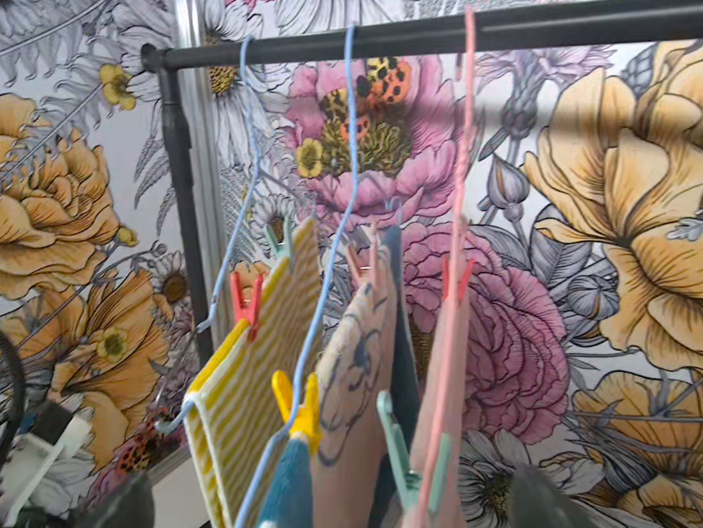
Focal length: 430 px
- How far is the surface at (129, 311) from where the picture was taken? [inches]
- 29.5 in
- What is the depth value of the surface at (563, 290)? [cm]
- 51.8 cm
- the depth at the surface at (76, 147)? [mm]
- 622 mm
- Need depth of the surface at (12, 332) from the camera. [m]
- 0.607 m
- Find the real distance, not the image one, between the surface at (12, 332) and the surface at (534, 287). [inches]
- 28.5 in
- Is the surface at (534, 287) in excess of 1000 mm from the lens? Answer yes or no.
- No
